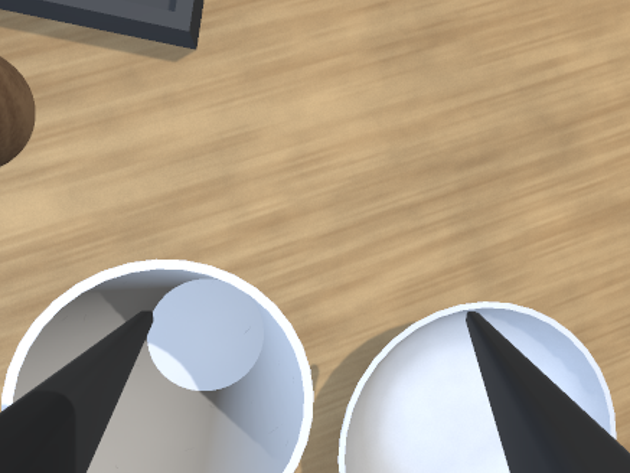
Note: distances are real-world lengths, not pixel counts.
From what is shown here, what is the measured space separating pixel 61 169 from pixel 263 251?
0.348ft

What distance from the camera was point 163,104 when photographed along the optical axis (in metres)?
0.247

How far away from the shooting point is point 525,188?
267 millimetres

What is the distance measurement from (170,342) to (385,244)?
4.83 inches

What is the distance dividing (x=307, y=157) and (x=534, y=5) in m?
0.157

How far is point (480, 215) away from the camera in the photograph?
10.41 inches

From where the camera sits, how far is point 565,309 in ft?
0.888

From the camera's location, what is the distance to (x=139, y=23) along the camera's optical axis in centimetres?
22.6

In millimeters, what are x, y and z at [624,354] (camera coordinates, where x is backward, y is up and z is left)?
(-275, -71, -186)

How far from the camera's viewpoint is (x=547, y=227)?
26.9 centimetres

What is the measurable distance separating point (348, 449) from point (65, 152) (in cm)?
20.1

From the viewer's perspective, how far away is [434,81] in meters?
0.260

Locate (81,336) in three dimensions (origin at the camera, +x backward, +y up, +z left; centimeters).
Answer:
(-17.6, -3.6, 8.3)

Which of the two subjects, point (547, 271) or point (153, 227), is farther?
point (547, 271)

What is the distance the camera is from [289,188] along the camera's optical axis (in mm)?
254

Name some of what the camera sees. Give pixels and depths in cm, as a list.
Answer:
- bowl [446, 410]: 26.1 cm
- cup [183, 384]: 24.7 cm
